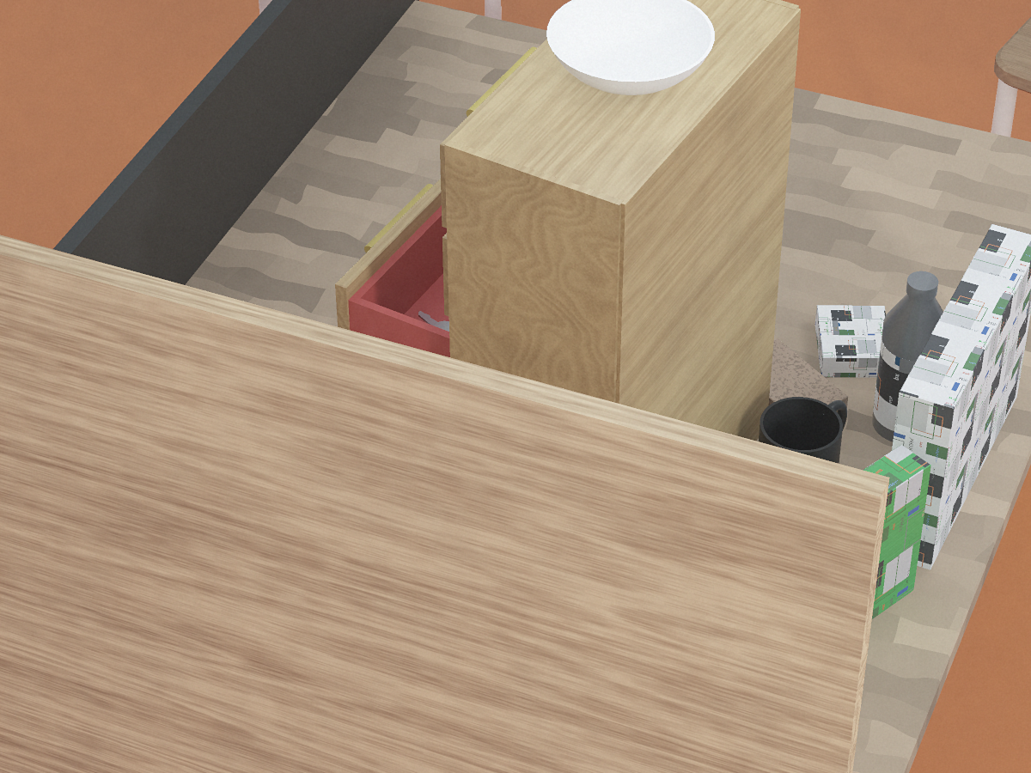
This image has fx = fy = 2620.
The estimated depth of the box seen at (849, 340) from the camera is 2.71 meters.
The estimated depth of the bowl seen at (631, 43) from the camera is 2.27 meters.
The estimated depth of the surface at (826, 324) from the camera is 2.73 meters.
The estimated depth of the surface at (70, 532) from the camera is 2.09 meters.
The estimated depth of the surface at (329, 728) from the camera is 2.12 meters.
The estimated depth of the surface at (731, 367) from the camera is 2.49 meters.
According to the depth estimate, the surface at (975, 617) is 3.47 meters from the camera.
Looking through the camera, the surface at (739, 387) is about 2.53 meters away.
